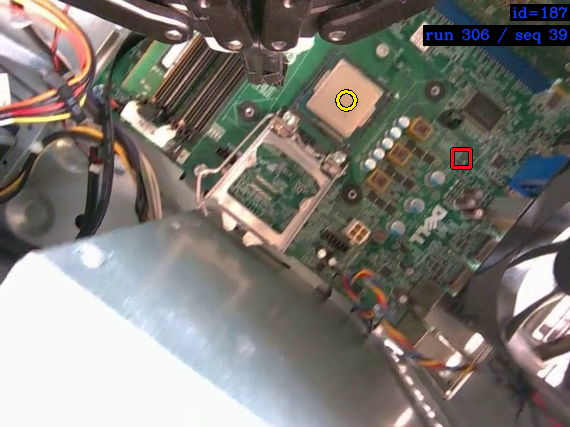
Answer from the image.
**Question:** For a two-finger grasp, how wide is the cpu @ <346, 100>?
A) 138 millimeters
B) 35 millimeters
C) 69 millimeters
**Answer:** B

